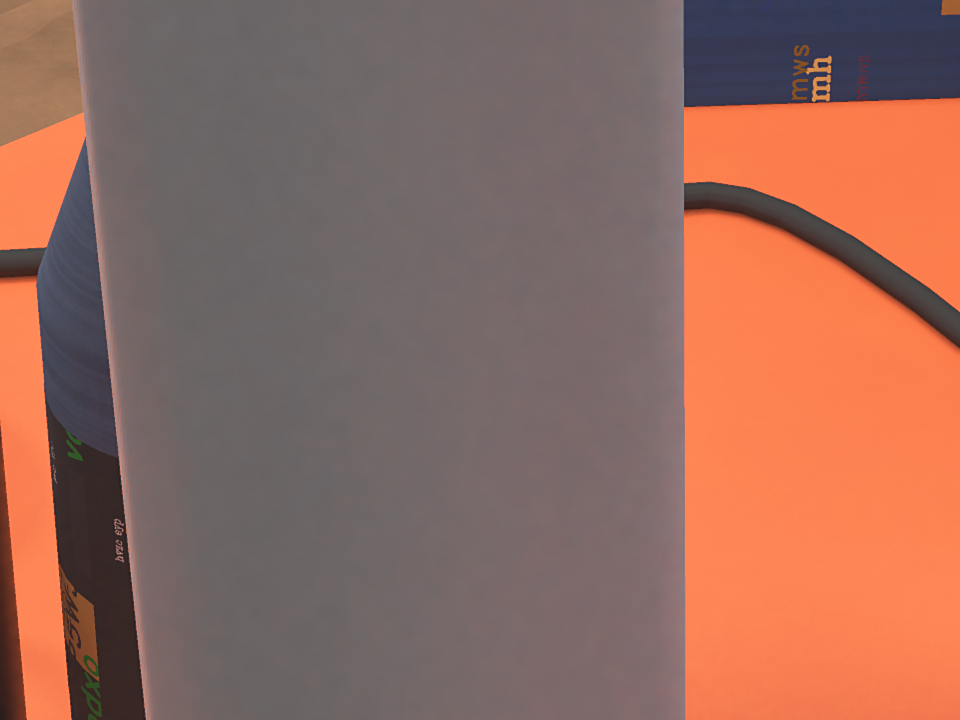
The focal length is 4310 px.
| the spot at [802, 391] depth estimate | 102.1 cm. |
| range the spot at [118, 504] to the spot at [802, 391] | 25.3 cm. |
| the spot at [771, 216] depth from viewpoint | 107.5 cm. |
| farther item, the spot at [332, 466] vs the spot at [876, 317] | The spot at [876, 317]. |
